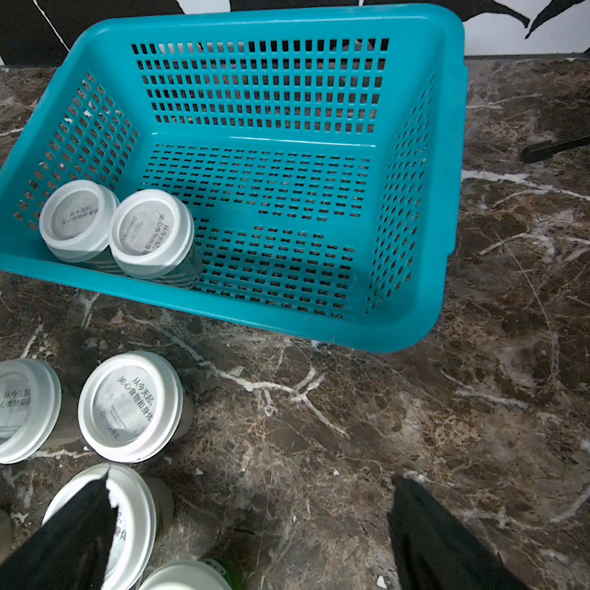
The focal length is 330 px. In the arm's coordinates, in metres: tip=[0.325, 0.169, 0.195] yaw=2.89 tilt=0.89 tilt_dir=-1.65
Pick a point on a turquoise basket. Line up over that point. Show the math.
Turquoise basket: pixel (240, 317)
Spot straight below the gripper: (297, 470)
Gap right in the picture ≈ -0.022 m
Gap up in the picture ≈ 0.080 m
Picture right, in the arm's axes = (cos(yaw), sin(yaw)) = (cos(2.89), sin(2.89)) = (-0.969, 0.249)
Picture up, in the arm's axes = (-sin(yaw), cos(yaw)) = (-0.249, -0.969)
Move = gap right · picture right + gap up · picture up = -0.022 · (-0.969, 0.249) + 0.080 · (-0.249, -0.969) = (0.001, -0.083) m
New position = tip + move = (0.325, 0.169) + (0.001, -0.083) = (0.326, 0.086) m
Distance to move = √(0.001² + (-0.083)²) = 0.083 m
Lined up before the move (within 0.02 m)? 0.083 ≥ 0.02, so no
